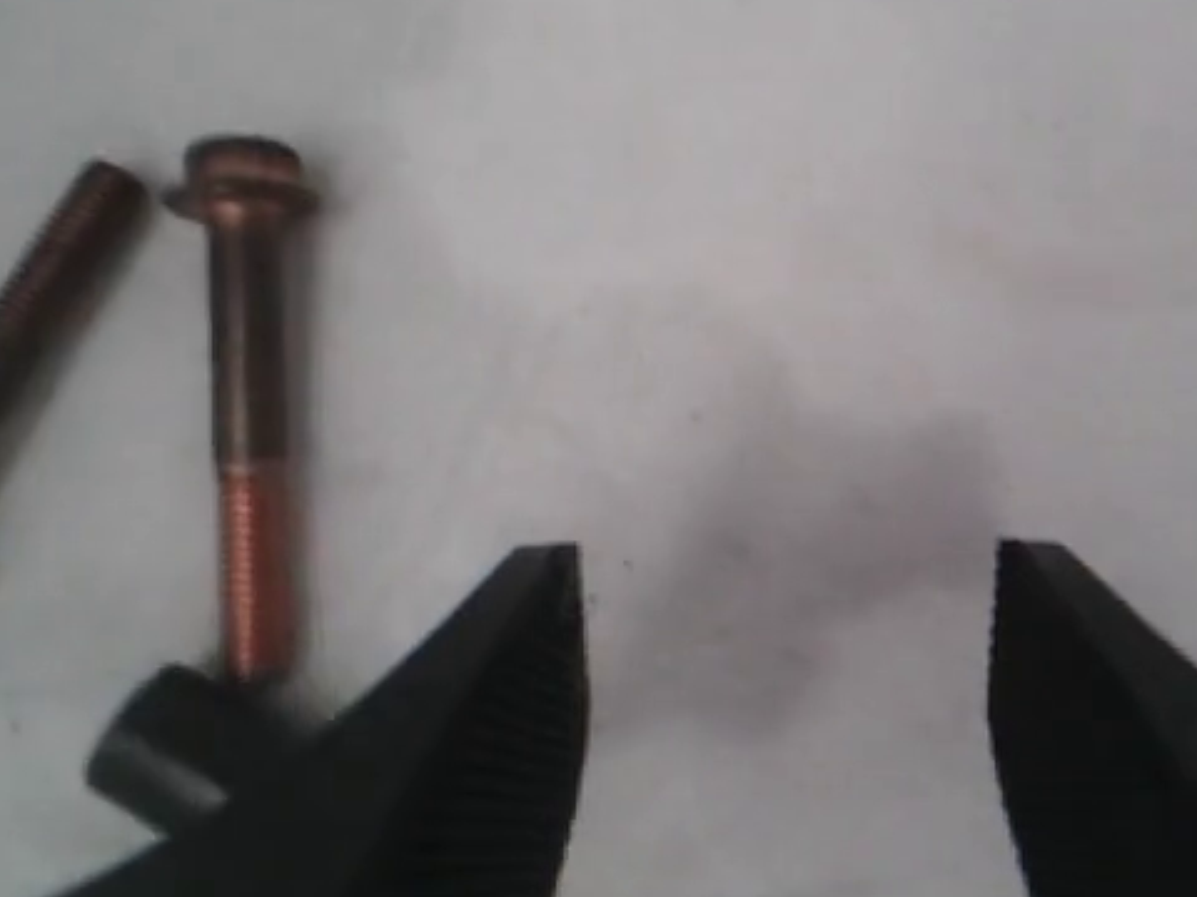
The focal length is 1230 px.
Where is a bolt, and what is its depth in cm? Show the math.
Position in the image: (243, 188)
Opposite edges: (241, 138), (241, 681)
Apparent span = 681 - 138 = 543 px
Real span ≈ 7.1 cm
Depth = focal length * real span / apparent span = 1230 * 7.1 / 543 = 16.1 cm
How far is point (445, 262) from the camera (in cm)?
18.5
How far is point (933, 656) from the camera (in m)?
0.178
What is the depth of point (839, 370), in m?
0.186
